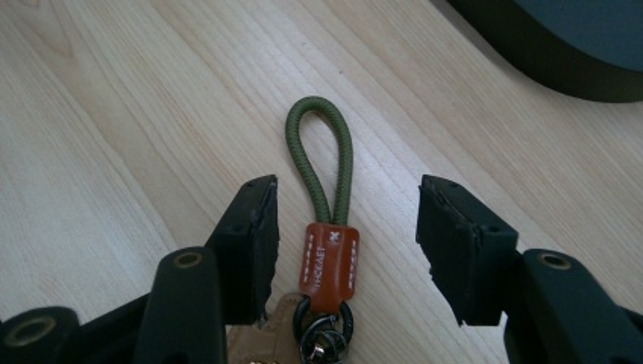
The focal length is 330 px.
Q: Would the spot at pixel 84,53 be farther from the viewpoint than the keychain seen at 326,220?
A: yes
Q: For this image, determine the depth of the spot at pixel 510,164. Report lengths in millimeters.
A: 166mm or so.
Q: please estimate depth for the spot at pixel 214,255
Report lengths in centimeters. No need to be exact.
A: Roughly 7cm.
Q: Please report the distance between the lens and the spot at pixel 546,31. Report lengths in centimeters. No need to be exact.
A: It's roughly 15cm from the lens.
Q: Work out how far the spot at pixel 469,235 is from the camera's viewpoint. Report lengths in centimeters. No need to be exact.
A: It's roughly 7cm from the lens.
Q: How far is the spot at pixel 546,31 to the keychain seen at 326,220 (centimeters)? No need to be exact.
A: Close to 13cm.
